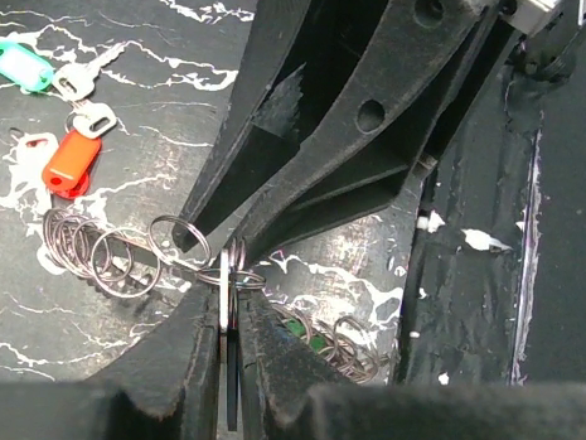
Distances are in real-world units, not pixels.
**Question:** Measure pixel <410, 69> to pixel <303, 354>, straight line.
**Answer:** 3.5 inches

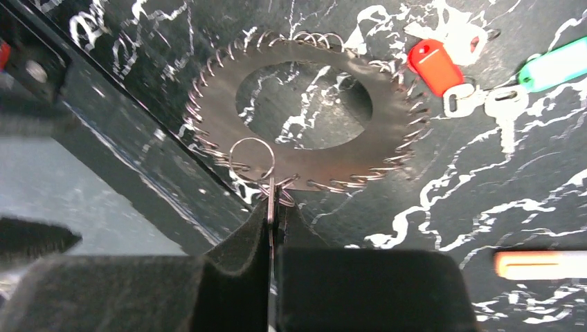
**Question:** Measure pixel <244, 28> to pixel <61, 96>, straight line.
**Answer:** 9.3 inches

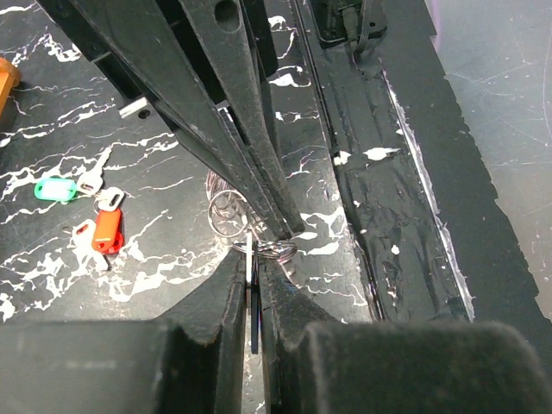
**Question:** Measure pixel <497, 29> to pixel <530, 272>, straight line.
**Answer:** 9.5 inches

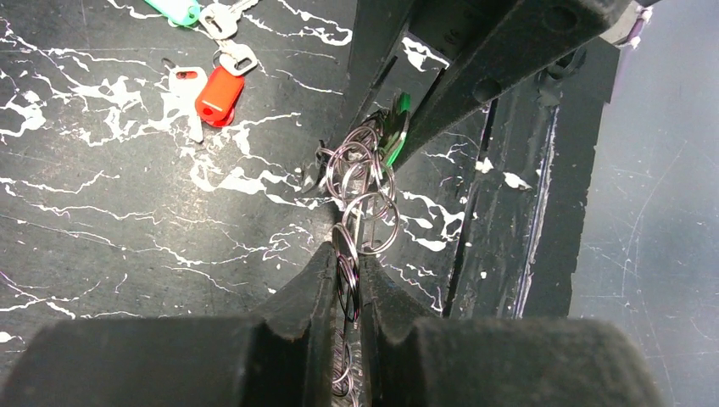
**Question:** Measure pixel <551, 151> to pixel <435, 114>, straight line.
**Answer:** 10.2 inches

